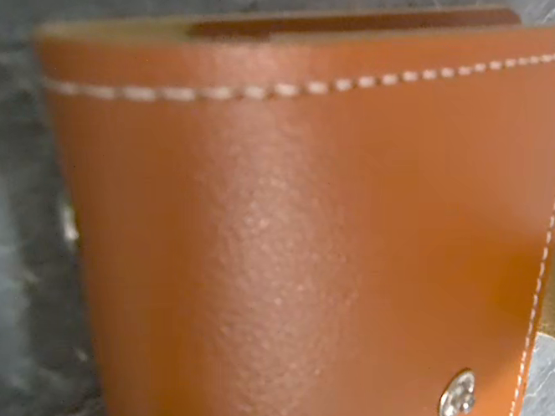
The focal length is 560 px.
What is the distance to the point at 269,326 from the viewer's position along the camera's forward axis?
6.1 cm

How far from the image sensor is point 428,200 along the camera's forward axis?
70 mm

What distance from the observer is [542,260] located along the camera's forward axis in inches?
3.60

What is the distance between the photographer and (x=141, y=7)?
0.068 m

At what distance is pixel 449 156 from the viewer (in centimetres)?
7.0

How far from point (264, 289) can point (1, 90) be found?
1.21 inches

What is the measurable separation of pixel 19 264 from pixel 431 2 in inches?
2.70

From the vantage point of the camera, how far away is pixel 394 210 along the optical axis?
0.220ft

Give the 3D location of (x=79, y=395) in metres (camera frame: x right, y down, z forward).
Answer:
(-0.023, 0.021, 0.071)

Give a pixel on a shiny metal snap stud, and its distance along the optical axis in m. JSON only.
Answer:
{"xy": [457, 400], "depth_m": 0.089}

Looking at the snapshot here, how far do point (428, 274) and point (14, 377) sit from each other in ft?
0.164

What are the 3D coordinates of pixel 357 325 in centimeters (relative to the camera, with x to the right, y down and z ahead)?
(1.0, 1.4, 6.9)

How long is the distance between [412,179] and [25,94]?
41mm

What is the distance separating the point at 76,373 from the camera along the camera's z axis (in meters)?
0.070

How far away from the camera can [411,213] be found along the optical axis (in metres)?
0.069

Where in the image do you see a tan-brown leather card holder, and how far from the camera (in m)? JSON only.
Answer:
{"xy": [300, 287], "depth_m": 0.062}
